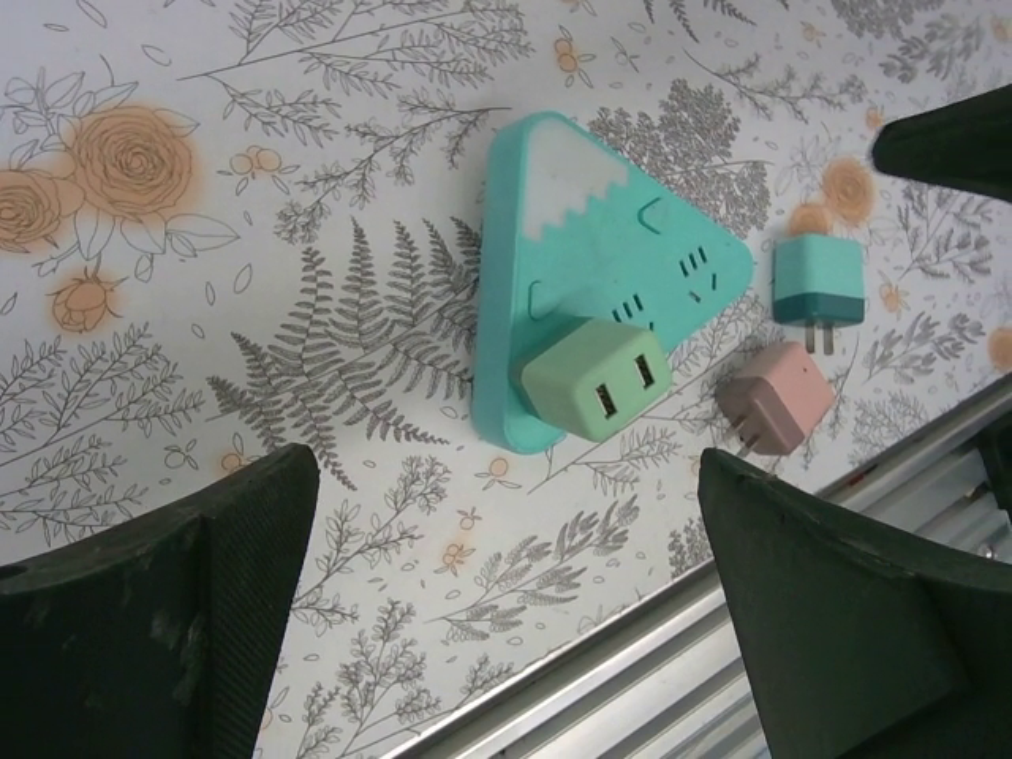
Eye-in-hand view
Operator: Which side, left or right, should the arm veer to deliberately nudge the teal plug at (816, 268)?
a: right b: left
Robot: a
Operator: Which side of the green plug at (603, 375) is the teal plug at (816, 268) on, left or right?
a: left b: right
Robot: b
